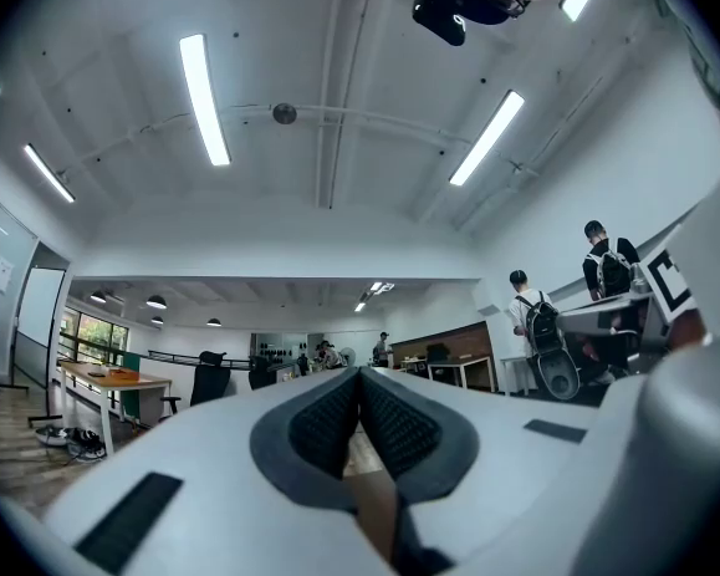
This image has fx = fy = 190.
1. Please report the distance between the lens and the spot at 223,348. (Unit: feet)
16.2 feet
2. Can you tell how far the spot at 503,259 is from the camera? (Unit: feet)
9.0 feet
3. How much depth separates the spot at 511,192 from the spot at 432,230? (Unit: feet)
3.3 feet
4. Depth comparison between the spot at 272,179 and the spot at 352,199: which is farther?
the spot at 352,199
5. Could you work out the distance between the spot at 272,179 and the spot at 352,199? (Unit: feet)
4.4 feet
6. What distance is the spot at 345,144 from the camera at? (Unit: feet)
6.3 feet
